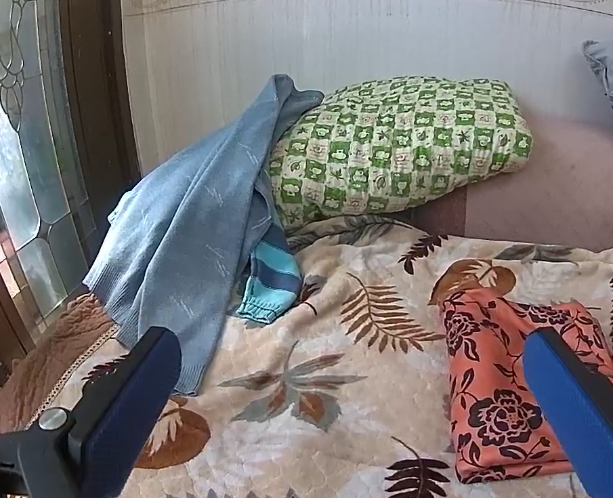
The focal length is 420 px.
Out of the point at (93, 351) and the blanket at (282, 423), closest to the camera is the blanket at (282, 423).
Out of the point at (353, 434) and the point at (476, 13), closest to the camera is the point at (353, 434).
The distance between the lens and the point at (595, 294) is 0.594 meters.
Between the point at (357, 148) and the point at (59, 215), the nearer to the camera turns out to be the point at (357, 148).
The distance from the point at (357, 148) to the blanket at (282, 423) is 0.492 meters.
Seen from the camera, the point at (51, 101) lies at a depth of 0.868 meters.
